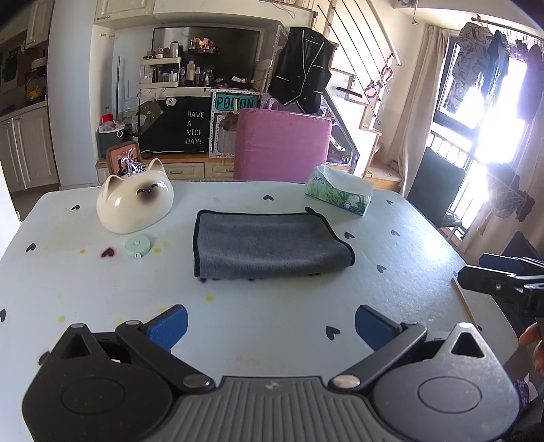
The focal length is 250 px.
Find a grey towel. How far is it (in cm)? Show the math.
Location: (233, 246)
Opposite edges: (193, 245), (343, 241)
Size in the image = sqrt((343 - 193)**2 + (245 - 241)**2) = 150 px
Actual size ~ 28.6 cm
Depth = focal length * actual size / size in the image = 250 * 28.6 / 150 = 47.7 cm
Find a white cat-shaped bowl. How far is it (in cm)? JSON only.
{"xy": [131, 203], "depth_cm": 41.8}
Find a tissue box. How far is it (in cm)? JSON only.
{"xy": [337, 187], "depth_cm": 60.6}
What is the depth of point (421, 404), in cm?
4.5
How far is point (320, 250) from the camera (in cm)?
47.7
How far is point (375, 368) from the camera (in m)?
0.07
